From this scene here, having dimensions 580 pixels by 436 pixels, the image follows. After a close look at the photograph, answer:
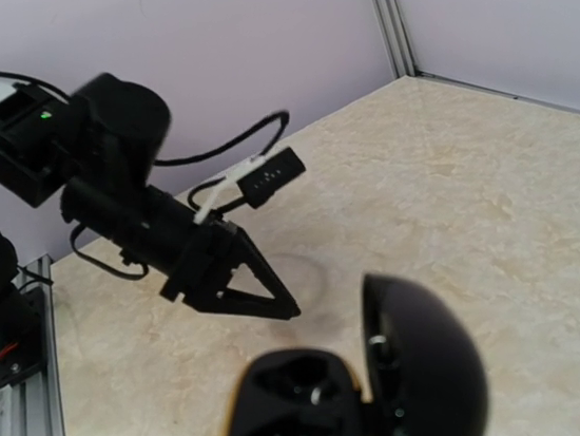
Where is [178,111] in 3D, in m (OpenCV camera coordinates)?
(-0.184, -0.175, 0.867)

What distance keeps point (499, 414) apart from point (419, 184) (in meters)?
0.338

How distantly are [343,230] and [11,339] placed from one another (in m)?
0.437

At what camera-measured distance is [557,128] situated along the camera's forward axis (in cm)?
63.0

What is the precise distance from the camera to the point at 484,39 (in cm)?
79.0

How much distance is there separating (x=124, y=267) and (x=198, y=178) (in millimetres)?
251

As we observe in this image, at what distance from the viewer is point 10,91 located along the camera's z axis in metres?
0.406

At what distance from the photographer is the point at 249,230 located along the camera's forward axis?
26.99 inches

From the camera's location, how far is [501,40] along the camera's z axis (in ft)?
2.487

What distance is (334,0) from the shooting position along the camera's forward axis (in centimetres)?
92.2

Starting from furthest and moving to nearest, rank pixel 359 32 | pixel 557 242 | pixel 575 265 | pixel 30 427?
pixel 359 32, pixel 30 427, pixel 557 242, pixel 575 265

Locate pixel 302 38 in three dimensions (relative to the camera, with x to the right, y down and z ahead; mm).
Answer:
(21, -315, 918)

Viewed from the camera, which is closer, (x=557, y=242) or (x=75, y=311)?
(x=557, y=242)

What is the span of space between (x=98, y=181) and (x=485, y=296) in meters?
0.330

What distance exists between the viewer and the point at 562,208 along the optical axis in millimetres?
503

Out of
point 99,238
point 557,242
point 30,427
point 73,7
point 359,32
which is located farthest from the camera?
point 359,32

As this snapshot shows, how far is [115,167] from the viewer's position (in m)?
0.360

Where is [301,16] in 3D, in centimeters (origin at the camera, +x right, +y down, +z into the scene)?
(2.0, -35.2, 90.4)

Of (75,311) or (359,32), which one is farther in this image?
(359,32)

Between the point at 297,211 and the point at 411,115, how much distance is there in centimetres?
26.5

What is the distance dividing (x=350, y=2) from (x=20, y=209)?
678mm

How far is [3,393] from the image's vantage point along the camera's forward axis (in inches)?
22.01
